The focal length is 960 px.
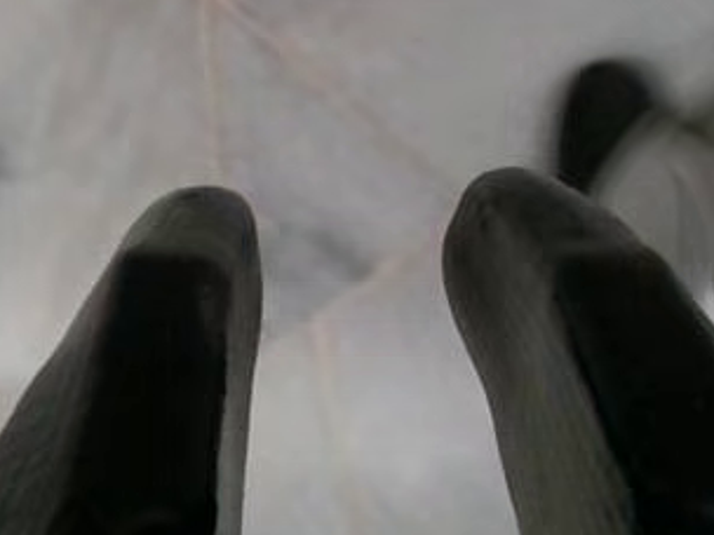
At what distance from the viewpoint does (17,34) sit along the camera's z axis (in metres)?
0.64

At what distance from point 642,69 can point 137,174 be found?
34.2 cm

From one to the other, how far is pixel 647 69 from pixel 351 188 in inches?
8.07

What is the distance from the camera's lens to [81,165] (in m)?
0.66

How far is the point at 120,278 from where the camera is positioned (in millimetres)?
77

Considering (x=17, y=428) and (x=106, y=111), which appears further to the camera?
(x=106, y=111)

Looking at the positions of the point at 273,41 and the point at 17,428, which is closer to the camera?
the point at 17,428

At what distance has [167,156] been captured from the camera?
651mm

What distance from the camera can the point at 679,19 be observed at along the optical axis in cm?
61.2

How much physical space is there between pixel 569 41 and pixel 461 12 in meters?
0.07

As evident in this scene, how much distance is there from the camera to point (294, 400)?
0.68 meters

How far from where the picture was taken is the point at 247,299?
94 mm

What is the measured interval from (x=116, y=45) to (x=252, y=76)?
0.319ft

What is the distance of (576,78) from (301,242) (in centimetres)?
21.0

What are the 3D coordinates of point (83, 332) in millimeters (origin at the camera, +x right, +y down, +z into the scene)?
(-20, 5, 71)

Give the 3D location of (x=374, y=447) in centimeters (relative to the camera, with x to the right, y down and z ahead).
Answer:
(1.0, 12.1, 67.9)

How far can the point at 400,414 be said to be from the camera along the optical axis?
0.67m

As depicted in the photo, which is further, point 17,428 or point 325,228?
point 325,228

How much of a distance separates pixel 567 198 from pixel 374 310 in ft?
1.87

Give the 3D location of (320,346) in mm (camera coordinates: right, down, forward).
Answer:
(-26, 53, 668)

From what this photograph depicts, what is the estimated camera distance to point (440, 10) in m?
0.62
